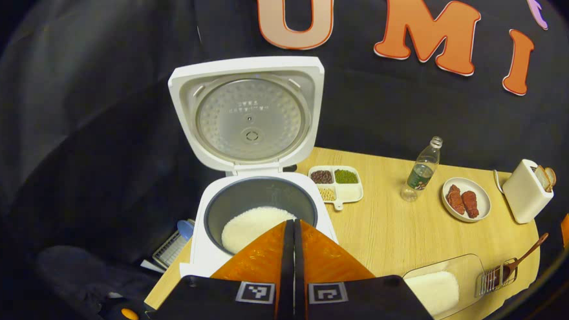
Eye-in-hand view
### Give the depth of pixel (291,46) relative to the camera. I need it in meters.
It's 0.646 meters away.

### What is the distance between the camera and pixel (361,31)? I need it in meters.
Estimated at 0.502 meters.

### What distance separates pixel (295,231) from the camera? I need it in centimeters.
Around 13.4 centimeters.

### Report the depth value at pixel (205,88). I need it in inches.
Approximately 11.2 inches.

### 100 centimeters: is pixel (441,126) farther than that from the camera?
no

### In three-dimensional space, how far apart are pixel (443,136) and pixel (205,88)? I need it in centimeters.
Around 76.6 centimeters, point to point.

